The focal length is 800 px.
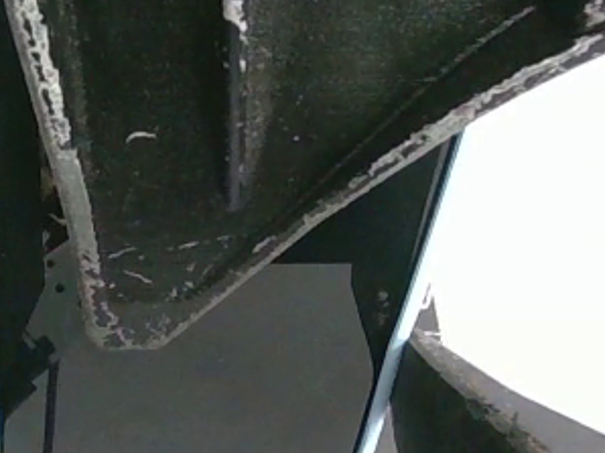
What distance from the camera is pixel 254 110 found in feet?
0.32

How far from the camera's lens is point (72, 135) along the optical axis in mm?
95

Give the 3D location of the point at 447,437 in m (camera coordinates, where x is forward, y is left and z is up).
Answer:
(0.114, -0.020, -0.029)

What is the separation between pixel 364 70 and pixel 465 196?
1.847ft

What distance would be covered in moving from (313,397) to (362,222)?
0.04 meters

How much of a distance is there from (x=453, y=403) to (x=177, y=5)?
0.208ft

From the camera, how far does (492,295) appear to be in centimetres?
66.4

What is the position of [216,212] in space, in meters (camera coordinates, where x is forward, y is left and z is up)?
(0.109, 0.012, 0.002)

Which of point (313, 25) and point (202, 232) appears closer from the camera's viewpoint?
point (313, 25)

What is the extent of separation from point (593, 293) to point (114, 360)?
1.784 feet

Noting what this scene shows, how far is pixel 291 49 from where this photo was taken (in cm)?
9.1

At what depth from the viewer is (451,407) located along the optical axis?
111 millimetres

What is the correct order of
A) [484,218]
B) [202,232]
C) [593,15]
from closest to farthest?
1. [593,15]
2. [202,232]
3. [484,218]

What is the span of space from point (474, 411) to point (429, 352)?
0.087 ft

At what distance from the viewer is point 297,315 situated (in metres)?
0.14

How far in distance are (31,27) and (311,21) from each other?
30 millimetres

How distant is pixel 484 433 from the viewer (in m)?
0.10

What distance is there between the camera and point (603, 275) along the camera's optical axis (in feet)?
2.01

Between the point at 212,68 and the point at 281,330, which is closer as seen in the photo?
the point at 212,68

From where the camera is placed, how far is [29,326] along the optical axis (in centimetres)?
13.0

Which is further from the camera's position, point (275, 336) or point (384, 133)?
point (275, 336)

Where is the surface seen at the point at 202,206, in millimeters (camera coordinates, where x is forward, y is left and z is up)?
(108, 14, 3)

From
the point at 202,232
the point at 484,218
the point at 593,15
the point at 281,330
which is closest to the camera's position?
the point at 593,15
